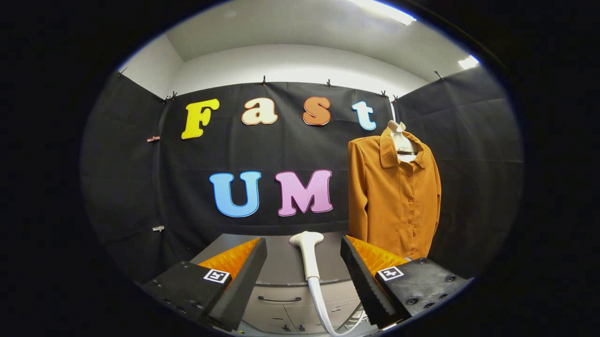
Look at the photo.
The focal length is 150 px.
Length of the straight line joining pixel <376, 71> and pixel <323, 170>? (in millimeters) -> 1540mm
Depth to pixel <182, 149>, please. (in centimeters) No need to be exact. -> 81cm
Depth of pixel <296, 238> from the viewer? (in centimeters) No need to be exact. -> 49cm
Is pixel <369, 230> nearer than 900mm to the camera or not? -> Yes
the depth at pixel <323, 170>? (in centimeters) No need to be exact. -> 103cm
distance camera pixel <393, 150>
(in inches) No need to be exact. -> 18in
